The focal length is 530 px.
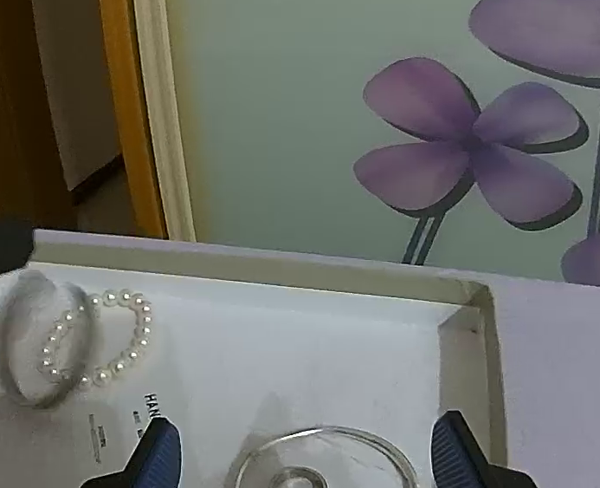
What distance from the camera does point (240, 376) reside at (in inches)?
9.53

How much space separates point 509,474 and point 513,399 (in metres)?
0.15

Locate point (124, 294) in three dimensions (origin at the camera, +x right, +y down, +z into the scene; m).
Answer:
(-0.100, 0.027, 0.293)

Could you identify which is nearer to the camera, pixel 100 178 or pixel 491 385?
pixel 491 385

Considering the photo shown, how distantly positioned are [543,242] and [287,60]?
1.268 ft

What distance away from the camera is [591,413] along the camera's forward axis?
0.21m

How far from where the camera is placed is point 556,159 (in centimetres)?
57.5

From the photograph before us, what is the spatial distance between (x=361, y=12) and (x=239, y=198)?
29.6 cm

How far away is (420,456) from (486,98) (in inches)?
18.66

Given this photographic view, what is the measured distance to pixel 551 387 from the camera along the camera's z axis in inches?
8.86

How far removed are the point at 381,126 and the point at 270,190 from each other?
0.563ft

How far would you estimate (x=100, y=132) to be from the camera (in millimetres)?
2245

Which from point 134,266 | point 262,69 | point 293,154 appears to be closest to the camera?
point 134,266

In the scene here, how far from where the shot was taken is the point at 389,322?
268 mm

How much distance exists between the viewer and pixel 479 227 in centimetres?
64.8

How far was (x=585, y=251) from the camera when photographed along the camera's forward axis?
619mm

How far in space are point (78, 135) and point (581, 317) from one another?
7.069ft

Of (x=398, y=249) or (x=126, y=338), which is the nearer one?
(x=126, y=338)

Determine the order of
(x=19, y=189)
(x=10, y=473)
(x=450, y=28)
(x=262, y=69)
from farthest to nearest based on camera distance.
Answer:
(x=19, y=189) → (x=262, y=69) → (x=450, y=28) → (x=10, y=473)

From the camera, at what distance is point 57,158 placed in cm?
182.4

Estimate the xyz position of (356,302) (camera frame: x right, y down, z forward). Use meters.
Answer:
(0.029, 0.030, 0.273)

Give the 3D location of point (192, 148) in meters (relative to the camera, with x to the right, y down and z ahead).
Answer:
(-0.143, -0.128, 0.698)
